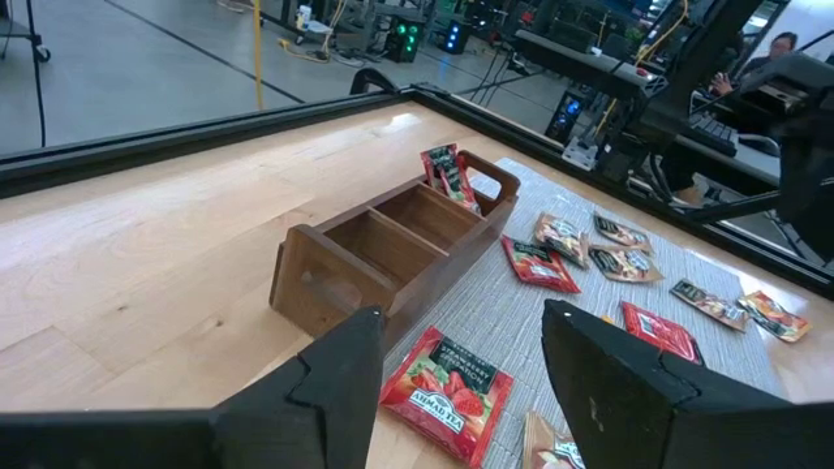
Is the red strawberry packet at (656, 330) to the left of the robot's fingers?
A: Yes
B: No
B

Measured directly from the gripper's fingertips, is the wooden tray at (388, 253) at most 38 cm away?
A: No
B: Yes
B

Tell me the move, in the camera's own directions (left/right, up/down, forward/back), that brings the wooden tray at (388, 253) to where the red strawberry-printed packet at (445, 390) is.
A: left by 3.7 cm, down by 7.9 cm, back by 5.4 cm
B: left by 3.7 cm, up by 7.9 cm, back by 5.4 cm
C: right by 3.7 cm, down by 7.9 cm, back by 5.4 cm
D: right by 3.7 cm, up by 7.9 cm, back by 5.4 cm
C

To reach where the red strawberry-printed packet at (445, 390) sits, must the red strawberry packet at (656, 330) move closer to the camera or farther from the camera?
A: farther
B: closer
B

